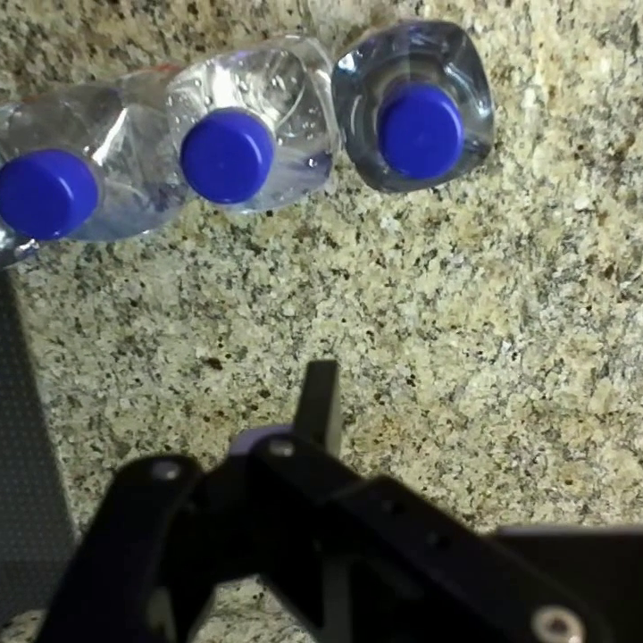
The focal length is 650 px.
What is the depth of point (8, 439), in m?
1.537
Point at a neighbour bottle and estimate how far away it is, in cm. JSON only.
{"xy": [87, 188], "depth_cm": 23.9}
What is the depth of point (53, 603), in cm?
8.2
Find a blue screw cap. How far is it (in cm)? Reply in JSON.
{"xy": [44, 190], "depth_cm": 22.7}
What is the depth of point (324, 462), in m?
0.112
